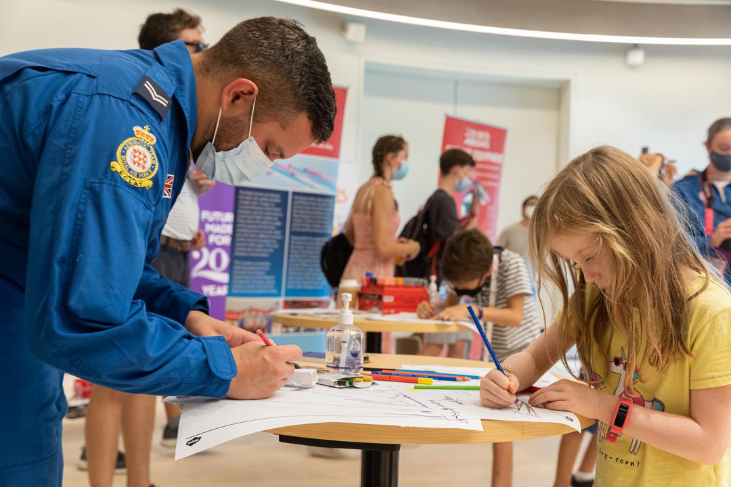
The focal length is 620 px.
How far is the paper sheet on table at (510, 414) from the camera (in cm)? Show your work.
Edge pixels: (412, 392), (578, 419)
Actual size across the line of sight ~ 29.0 cm
Apparent size = sqrt((578 - 412)**2 + (419 - 392)**2) = 168 px
Depth = focal length * actual size / apparent size = 620 * 29.0 / 168 = 107.0 cm
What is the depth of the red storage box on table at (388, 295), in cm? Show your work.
Edge pixels: (357, 294), (429, 297)
Actual size across the line of sight ~ 33.6 cm
Apparent size = sqrt((429 - 357)**2 + (297 - 294)**2) = 72 px
Depth = focal length * actual size / apparent size = 620 * 33.6 / 72 = 289.3 cm
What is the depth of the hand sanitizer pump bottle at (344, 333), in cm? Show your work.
Edge pixels: (345, 292), (345, 372)
Actual size across the line of sight ~ 18.6 cm
Apparent size = 372 - 292 = 80 px
Depth = focal length * actual size / apparent size = 620 * 18.6 / 80 = 144.2 cm
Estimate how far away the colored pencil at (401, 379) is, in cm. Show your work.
Edge pixels: (360, 374), (433, 380)
Actual size across the line of sight ~ 15.5 cm
Apparent size = sqrt((433 - 360)**2 + (380 - 374)**2) = 73 px
Depth = focal length * actual size / apparent size = 620 * 15.5 / 73 = 131.6 cm
